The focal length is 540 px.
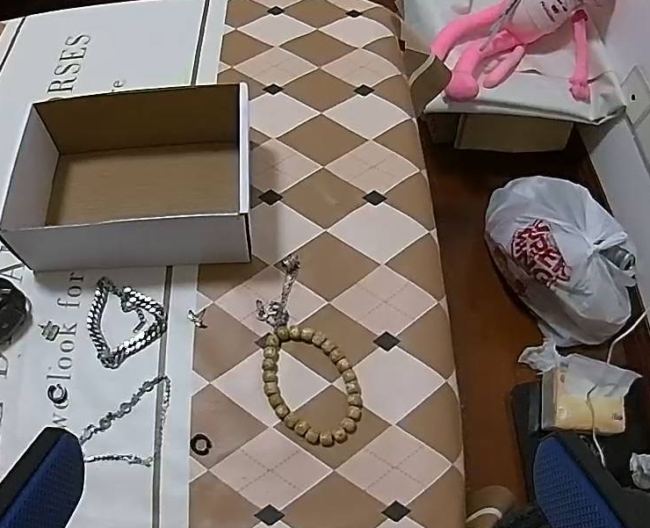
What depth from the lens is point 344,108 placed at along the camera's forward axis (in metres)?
0.480

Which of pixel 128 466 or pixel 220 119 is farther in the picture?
pixel 220 119

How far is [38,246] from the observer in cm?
35.2

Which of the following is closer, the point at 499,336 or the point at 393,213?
the point at 393,213

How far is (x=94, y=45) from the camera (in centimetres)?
50.5

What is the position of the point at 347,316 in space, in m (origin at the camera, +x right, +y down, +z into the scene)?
(0.016, 0.038, 0.394)

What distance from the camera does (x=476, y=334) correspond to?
87.1cm

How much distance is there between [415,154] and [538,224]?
406 mm

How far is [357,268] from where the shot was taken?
16.17 inches

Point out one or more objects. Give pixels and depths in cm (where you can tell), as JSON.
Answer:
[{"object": "thin silver chain", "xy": [128, 424]}, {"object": "thick silver chain", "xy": [126, 323]}, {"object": "pink plush toy", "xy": [532, 33], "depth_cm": 87.4}, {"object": "white plastic bag", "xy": [563, 262], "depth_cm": 73.0}, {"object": "checked cloth", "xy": [339, 174], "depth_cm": 44.8}, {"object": "small black ring", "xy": [200, 442]}]

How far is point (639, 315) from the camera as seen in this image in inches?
32.71

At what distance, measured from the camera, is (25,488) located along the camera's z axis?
3.19 inches

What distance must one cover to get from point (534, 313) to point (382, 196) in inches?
20.83

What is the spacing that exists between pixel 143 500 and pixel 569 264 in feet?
2.118

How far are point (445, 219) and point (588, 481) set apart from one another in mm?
897

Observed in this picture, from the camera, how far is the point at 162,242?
36.7 centimetres

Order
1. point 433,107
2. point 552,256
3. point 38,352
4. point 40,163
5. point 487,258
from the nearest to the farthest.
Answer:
point 38,352 < point 40,163 < point 552,256 < point 433,107 < point 487,258

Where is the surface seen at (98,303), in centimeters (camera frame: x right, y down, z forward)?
(-16.9, 2.9, 38.1)
